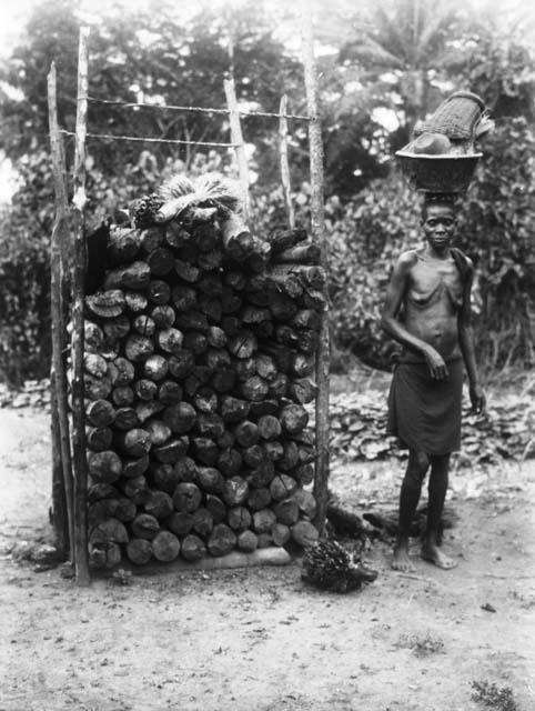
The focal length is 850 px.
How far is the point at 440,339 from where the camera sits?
16.9 feet

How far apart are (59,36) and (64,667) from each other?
35.8 feet

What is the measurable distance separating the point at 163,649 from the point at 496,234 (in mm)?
7922

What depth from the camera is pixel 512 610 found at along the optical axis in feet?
15.0

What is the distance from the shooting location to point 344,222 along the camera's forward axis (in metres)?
11.1

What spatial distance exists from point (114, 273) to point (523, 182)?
7.10m

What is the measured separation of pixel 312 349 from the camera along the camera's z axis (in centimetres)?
532

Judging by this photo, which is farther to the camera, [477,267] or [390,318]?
[477,267]

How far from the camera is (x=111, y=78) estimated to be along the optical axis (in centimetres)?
1303

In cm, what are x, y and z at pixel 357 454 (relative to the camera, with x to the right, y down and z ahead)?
(88, 97, 829)

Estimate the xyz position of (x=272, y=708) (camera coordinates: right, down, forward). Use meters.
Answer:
(0.02, 1.40, 3.38)

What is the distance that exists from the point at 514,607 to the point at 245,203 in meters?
2.89

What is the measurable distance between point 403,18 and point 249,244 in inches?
402

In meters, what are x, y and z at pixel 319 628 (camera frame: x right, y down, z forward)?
(0.26, 1.36, 4.24)

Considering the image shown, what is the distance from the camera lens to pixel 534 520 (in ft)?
21.0

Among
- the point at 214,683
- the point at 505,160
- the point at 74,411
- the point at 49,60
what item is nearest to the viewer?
the point at 214,683

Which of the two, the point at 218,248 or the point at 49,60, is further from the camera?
the point at 49,60

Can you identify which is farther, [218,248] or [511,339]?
[511,339]

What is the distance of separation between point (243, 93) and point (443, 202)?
33.8ft

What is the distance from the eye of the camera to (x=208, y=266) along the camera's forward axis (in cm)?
484

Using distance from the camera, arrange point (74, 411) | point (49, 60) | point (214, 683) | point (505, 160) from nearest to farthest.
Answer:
point (214, 683) < point (74, 411) < point (505, 160) < point (49, 60)

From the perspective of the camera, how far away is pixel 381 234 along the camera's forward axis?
36.2ft

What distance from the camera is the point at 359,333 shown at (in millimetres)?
11430
